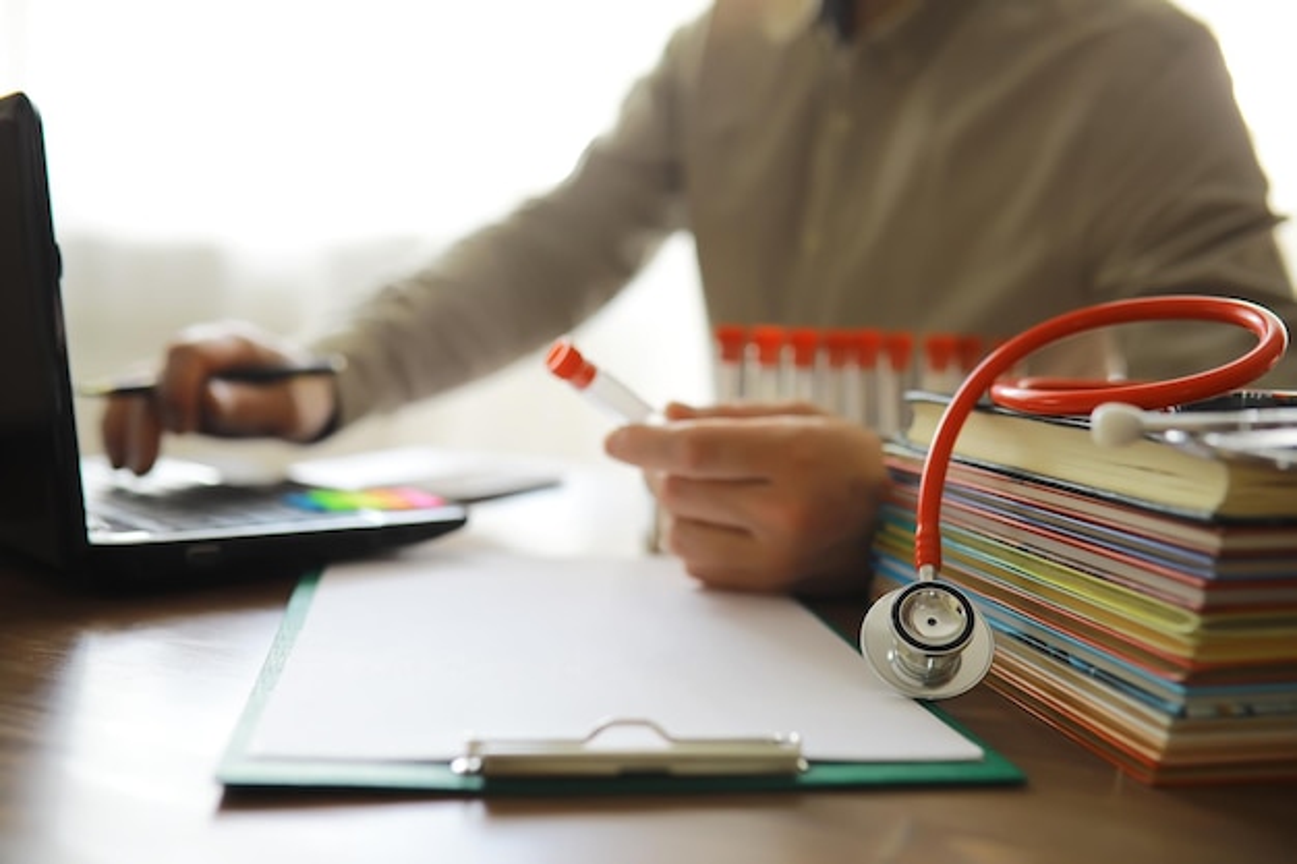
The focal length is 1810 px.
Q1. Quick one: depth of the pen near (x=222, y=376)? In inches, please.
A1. Around 39.5 in.

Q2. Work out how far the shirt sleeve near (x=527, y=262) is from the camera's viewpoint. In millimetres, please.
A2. Around 1280 mm.

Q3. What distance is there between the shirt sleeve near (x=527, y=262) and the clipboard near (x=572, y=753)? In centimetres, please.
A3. Around 77.2 cm.

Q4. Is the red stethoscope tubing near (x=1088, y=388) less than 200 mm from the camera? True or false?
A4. False.

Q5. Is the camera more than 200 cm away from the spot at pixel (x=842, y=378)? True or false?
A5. False.

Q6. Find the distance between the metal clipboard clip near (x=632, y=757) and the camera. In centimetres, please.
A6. Around 54.4 cm.

